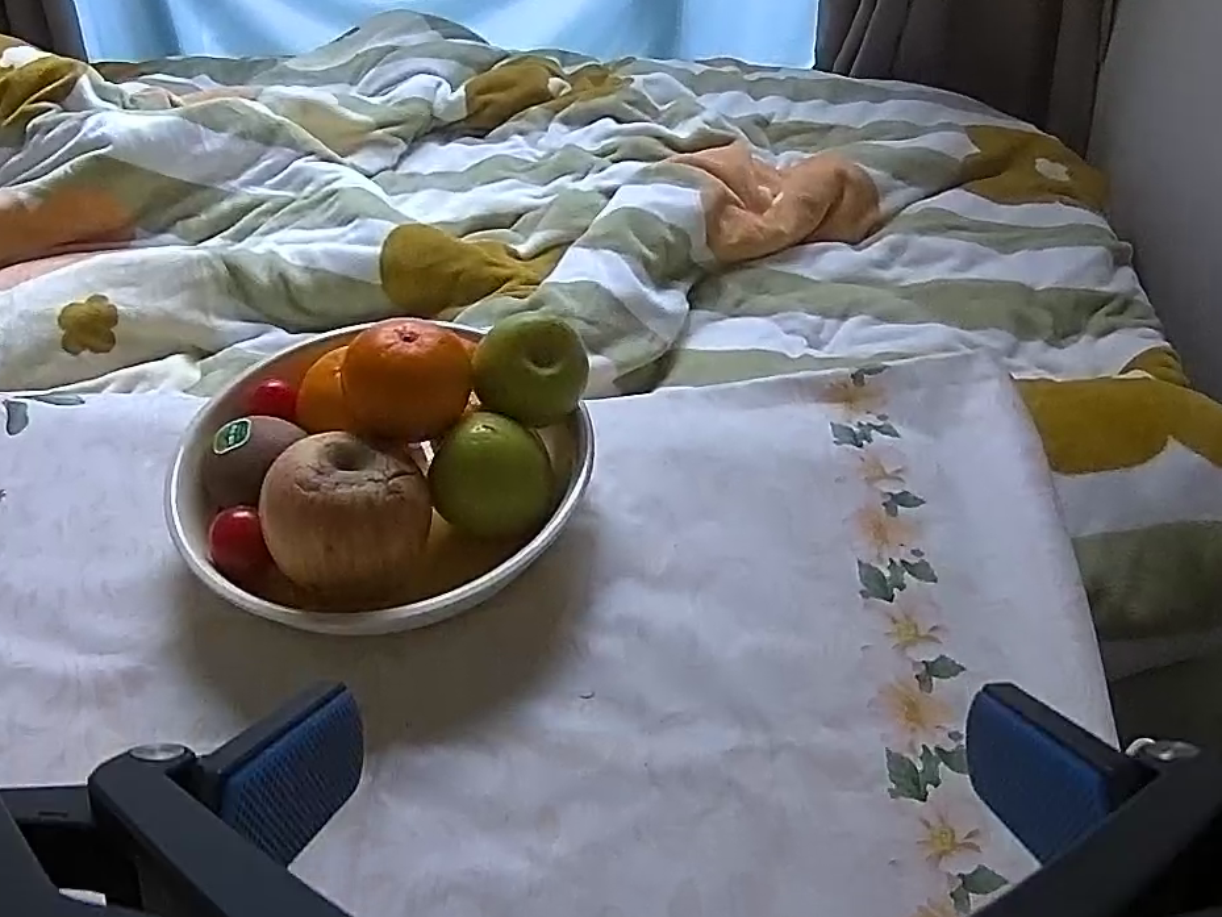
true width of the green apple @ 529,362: 5.0 cm.
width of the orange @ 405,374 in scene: 5.6 cm.
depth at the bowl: 40.0 cm.
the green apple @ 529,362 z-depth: 42.1 cm.
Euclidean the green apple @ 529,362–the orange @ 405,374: 5.6 cm.
